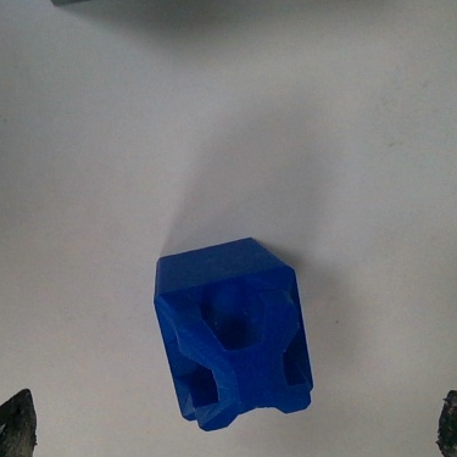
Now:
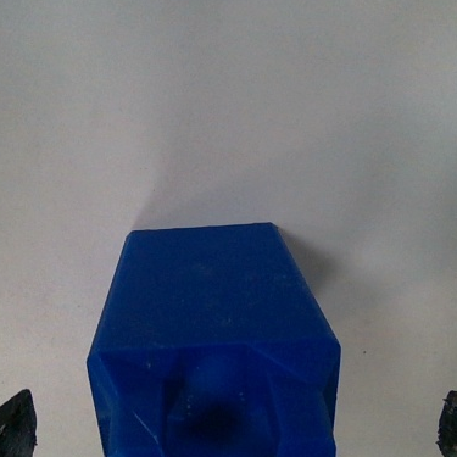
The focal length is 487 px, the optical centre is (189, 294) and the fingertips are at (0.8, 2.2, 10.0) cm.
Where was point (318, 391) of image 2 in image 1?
[286, 291]
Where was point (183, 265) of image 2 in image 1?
[197, 262]
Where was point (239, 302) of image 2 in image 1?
[234, 266]
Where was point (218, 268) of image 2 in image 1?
[219, 258]
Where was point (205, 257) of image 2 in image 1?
[210, 257]
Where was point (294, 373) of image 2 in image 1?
[270, 288]
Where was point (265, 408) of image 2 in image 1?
[257, 308]
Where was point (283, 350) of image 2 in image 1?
[261, 277]
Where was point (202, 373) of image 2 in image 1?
[220, 299]
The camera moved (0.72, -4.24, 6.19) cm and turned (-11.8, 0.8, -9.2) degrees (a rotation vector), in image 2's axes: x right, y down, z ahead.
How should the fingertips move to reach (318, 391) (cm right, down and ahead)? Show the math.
In image 1: (286, 291)
Lens distortion: small
Without the rotation = (286, 291) rotated by (11.8, -0.8, 9.2) degrees = (288, 205)
Disparity in y = 205 - 391 = -186 px
Pixels from centre = 205 - 294 = -89 px
Depth = (focal length * move down - pixels from centre * move ahead) / disparity = (487 * (-4.24) - (-89) * 6.19) / (-186) = (-2064.88 - (-550.91)) / (-186) = -1513.97 / (-186) = 8.1 cm
Right of the camera = (x - centre x) * depth / focal length = (318 - 189) * 8.1 / 487 = 2.1 cm
Down from the camera = (y - centre y) * depth / focal length = (391 - 294) * 8.1 / 487 = 1.6 cm
Offset = (right, down, depth) - fingertips = (2.1, 1.6, 8.1) - (0.8, 2.2, 10.0) = (1.3, -0.6, -1.9) cm
If I closed now, would that point be between the fingertips? maybe
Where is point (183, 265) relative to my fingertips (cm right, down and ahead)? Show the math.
In image 1: (197, 262)
Lens distortion: small
Without the rotation = (197, 262) rotated by (11.8, -0.8, 9.2) degrees = (204, 160)
Disparity in y = 160 - 265 = -105 px
Pixels from centre = 160 - 294 = -134 px
Depth = (focal length * move down - pixels from centre * move ahead) / disparity = (487 * (-4.24) - (-134) * 6.19) / (-105) = (-2064.88 - (-829.46)) / (-105) = -1235.42 / (-105) = 11.8 cm
Right of the camera = (x - centre x) * depth / focal length = (183 - 189) * 11.8 / 487 = -0.1 cm
Down from the camera = (y - centre y) * depth / focal length = (265 - 294) * 11.8 / 487 = -0.7 cm
Offset = (right, down, depth) - fingertips = (-0.1, -0.7, 11.8) - (0.8, 2.2, 10.0) = (-0.9, -2.9, 1.8) cm
If I closed now, would that point be between the fingertips? no
